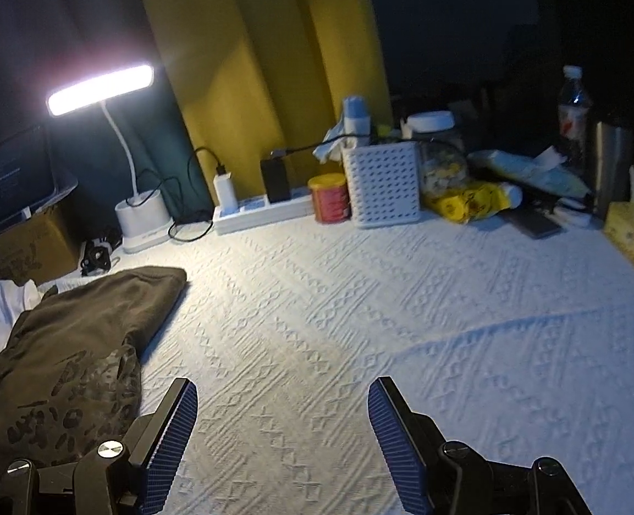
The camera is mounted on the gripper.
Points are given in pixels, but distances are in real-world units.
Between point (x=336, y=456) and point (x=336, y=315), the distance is 6 inches.
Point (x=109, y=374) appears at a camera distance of 10 inches.
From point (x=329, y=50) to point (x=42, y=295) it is 22 inches.
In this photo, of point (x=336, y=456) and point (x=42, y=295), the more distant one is point (x=42, y=295).
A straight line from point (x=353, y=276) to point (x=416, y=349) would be 5 inches long.
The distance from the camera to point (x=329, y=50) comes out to 16 inches.
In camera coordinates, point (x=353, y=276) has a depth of 15 inches.
